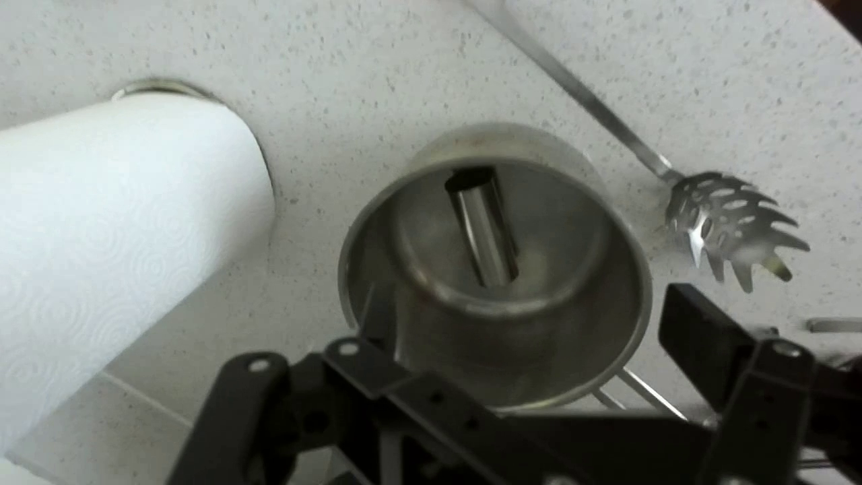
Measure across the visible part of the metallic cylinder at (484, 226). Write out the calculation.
Actual size ≈ 2.9 cm
Edges: (464, 232), (505, 221)
Size in pixels = √((505 − 464)² + (232 − 221)²) = 42 px
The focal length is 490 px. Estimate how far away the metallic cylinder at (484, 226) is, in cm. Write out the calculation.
Depth = focal length × actual size ÷ size in pixels = 490 × 2.9 ÷ 42 = 33.8 cm
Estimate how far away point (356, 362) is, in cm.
11.0
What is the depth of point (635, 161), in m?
0.324
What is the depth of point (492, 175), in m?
0.325
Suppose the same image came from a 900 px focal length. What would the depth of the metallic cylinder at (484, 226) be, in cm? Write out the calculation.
Depth = focal length × actual size ÷ size in pixels = 900 × 2.9 ÷ 42 = 62.1 cm
